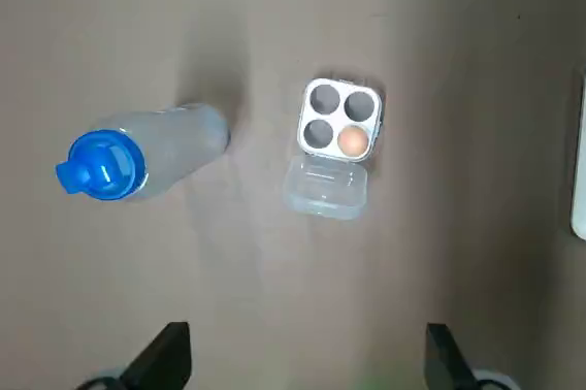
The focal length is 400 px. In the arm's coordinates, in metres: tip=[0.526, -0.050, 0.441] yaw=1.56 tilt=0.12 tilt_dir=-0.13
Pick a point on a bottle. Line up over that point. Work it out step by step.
Bottle: pixel (134, 155)
Going straight down, the gripper lands at: (335, 161)
Error right in the image: about -0.174 m
Error up in the image: about 0.040 m
Image right, in the arm's axes = (cos(yaw), sin(yaw)) = (cos(1.56), sin(1.56)) = (0.011, 1.000)
Image up, in the arm's axes = (-sin(yaw), cos(yaw)) = (-1.000, 0.011)
Move = error right * image right + error up * image up = -0.174 * (0.011, 1.000) + 0.040 * (-1.000, 0.011) = (-0.042, -0.174) m
Goal = tip + move = (0.526, -0.050) + (-0.042, -0.174) = (0.484, -0.224) m
Length of the move = sqrt((-0.042)^2 + (-0.174)^2) = 0.179 m
Lined up already (within 0.02 m)? 0.179 >= 0.02, so no
